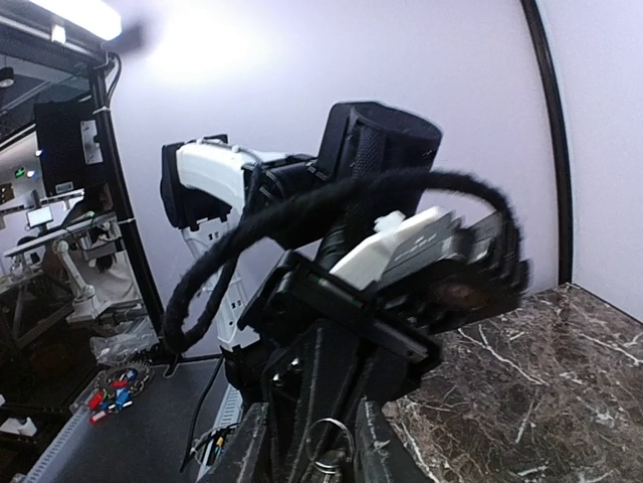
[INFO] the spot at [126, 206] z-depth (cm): 67.4
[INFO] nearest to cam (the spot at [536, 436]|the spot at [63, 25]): spot at [536, 436]
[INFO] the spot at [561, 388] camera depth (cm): 40.5
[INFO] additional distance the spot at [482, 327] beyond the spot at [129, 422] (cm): 9.4
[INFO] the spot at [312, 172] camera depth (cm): 24.3
